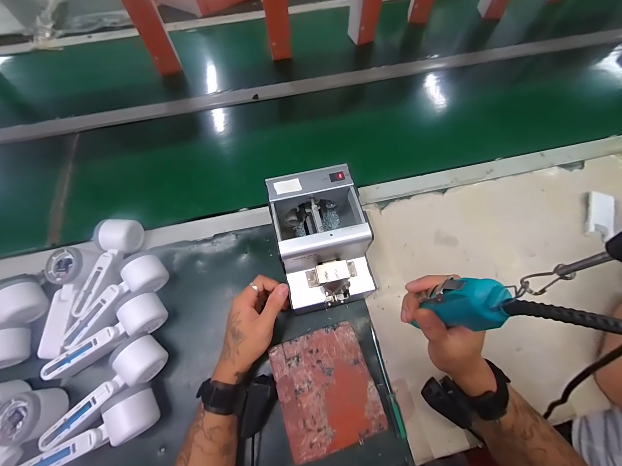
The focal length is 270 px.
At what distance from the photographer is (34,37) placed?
29.41 inches

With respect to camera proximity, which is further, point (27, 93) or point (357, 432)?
point (27, 93)

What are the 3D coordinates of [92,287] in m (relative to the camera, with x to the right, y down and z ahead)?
(-0.344, 0.087, 0.421)

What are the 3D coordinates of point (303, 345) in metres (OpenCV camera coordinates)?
(-0.011, 0.164, 0.389)

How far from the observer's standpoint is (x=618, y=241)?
0.361 feet

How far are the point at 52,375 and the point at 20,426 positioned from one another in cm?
5.8

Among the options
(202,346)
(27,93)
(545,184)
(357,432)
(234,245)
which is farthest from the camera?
(27,93)

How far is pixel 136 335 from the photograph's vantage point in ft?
1.297

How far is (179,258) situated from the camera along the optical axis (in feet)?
1.570

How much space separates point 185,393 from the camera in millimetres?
405

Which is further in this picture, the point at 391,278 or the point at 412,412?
the point at 391,278

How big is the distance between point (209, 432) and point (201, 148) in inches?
19.58

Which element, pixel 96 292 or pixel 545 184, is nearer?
pixel 96 292

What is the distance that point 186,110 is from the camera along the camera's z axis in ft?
2.249

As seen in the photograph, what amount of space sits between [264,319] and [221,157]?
1.291ft

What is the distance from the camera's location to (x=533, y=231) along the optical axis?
1.688ft

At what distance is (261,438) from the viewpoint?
1.238 feet

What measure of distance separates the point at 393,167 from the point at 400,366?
3.703ft

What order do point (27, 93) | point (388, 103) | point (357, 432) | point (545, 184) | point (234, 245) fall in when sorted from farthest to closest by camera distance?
point (388, 103), point (27, 93), point (545, 184), point (234, 245), point (357, 432)

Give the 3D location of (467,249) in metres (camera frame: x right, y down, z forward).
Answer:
(0.288, 0.030, 0.491)

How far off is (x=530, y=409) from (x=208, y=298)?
1.584ft

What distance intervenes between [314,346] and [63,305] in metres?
0.393

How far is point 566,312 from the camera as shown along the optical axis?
17.1cm
